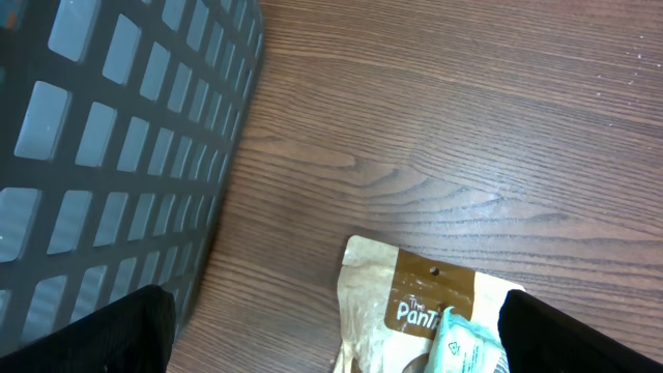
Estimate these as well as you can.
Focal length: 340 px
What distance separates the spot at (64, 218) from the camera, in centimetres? 12.8 cm
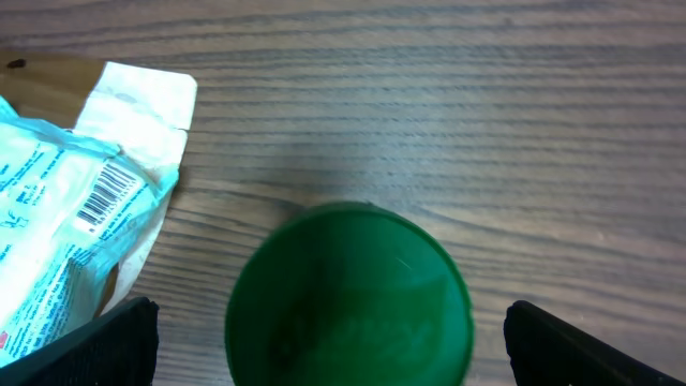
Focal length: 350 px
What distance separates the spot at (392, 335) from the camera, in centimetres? 8.7 cm
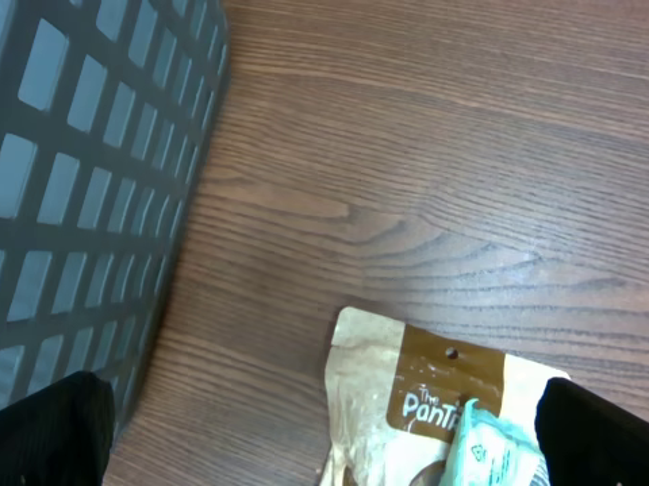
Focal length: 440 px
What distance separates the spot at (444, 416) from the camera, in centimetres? 26.9 cm
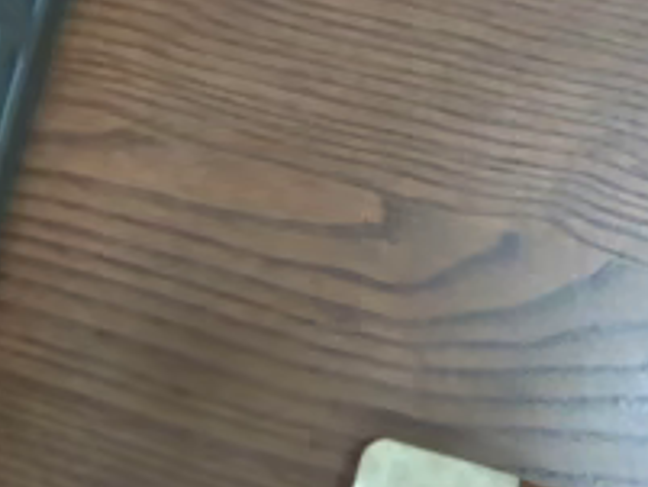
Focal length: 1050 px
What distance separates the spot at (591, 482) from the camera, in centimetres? 29.5 cm
